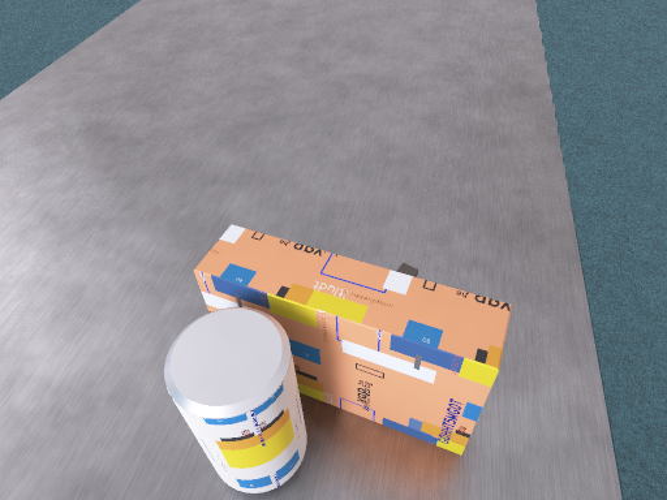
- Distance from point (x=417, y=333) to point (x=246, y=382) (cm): 9
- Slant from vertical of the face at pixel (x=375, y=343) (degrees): 0
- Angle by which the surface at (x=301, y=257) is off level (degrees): 0
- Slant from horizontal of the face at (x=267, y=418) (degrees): 90
